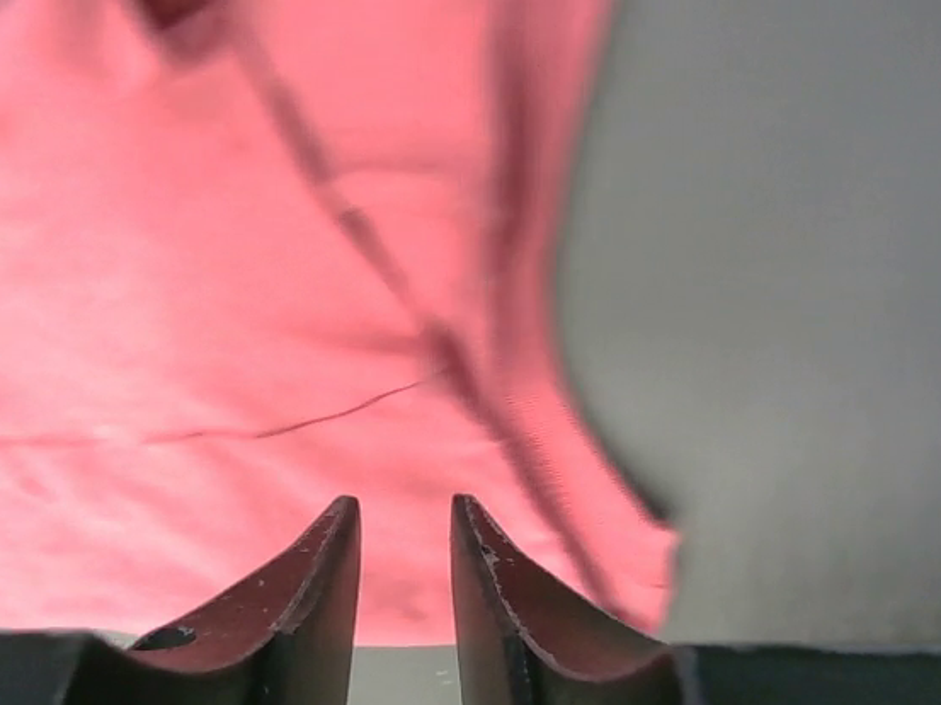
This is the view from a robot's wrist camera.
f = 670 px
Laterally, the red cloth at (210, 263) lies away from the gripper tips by 5 cm left.
